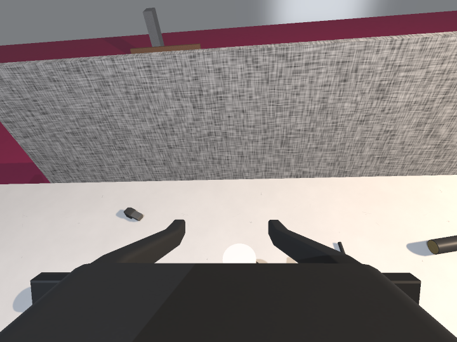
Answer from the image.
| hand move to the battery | 0.304 metres right / 0.094 metres down / 0.196 metres forward. |
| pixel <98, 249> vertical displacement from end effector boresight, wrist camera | 0.127 metres down. |
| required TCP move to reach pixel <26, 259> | 0.330 metres left / 0.142 metres down / 0.259 metres forward. |
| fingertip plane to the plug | 0.301 metres. |
